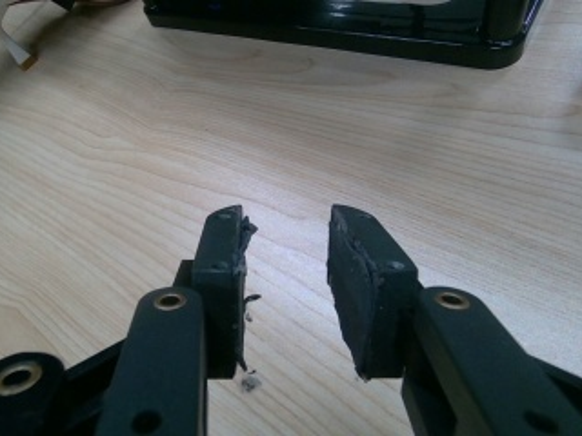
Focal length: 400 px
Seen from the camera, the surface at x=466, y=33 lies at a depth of 20.4 cm.
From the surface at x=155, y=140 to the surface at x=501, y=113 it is 19.2 cm.
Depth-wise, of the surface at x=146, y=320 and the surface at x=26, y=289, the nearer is the surface at x=146, y=320.
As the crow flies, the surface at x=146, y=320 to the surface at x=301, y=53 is 22.1 cm.
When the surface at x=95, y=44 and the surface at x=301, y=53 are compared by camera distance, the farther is the surface at x=95, y=44.
